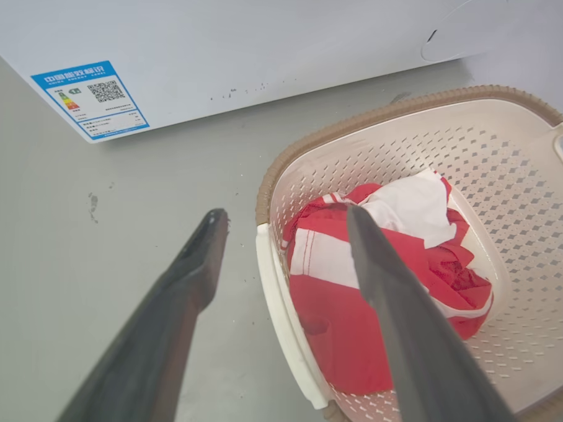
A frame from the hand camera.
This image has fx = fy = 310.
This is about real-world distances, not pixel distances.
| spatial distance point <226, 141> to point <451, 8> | 32 centimeters. |
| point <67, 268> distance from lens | 37 centimeters. |
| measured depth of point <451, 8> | 33 centimeters. |
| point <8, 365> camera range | 34 centimeters. |
